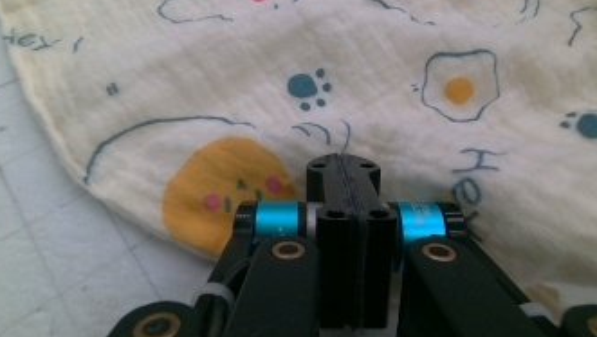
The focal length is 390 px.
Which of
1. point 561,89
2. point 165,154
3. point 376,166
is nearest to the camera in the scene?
point 376,166

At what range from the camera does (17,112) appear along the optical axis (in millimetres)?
129

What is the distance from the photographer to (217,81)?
0.462ft

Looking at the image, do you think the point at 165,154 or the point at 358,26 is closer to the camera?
the point at 165,154

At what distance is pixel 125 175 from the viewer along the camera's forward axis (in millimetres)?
119

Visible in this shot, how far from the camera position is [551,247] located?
0.093m

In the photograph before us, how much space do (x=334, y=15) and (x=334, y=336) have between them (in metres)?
0.130

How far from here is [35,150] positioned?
121mm

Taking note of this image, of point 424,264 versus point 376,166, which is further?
point 376,166

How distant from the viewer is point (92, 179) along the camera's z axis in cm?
11.7

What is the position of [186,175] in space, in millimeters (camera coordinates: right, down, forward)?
(-34, 2, 120)

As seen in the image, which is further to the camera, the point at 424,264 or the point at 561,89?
the point at 561,89

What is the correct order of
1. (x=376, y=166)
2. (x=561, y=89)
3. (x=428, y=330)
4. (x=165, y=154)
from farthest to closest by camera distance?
(x=561, y=89), (x=165, y=154), (x=376, y=166), (x=428, y=330)

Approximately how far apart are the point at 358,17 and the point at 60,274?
0.142 metres

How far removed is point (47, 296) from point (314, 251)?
74 mm

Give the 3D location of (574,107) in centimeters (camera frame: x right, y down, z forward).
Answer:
(9.6, -2.1, 13.4)

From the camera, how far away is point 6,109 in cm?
12.9

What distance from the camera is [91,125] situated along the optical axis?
0.419 feet

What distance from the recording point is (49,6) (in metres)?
0.157

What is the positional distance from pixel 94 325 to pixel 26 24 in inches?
4.80

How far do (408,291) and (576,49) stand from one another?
0.147m

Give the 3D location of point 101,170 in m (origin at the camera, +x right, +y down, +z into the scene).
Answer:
(-0.060, 0.001, 0.119)
